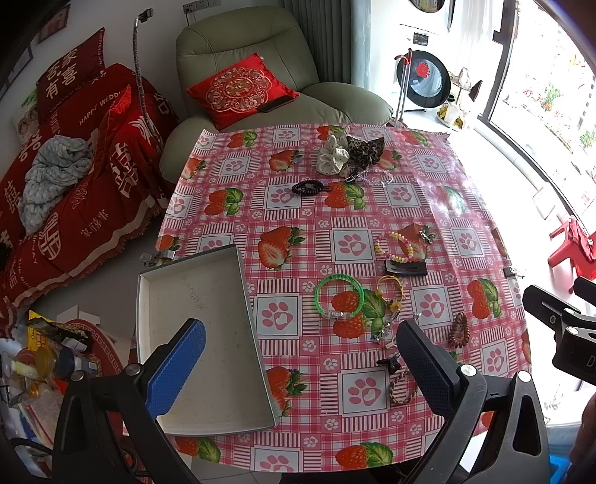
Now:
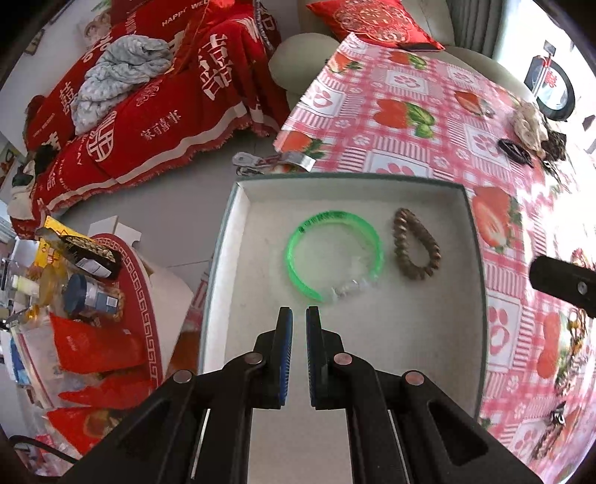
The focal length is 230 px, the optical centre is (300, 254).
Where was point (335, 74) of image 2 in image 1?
[188, 180]
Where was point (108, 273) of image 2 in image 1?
[85, 347]
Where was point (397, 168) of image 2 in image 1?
[213, 243]
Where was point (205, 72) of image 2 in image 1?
[118, 176]
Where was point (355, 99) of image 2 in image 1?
[197, 199]
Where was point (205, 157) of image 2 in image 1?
[135, 242]
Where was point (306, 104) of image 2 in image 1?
[169, 214]
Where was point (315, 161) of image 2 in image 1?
[175, 252]
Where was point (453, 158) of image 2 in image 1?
[249, 221]
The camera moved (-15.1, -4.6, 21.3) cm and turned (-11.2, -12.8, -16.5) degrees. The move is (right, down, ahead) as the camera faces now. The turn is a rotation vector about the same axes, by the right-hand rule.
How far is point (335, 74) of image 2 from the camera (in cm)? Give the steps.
Same point in image 1: (188, 180)
Lens distortion: too large to triangulate
Depth ≈ 29.0 cm
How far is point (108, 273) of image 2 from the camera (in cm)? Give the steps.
Same point in image 1: (85, 347)
Lens distortion: too large to triangulate
Depth ≈ 43.8 cm
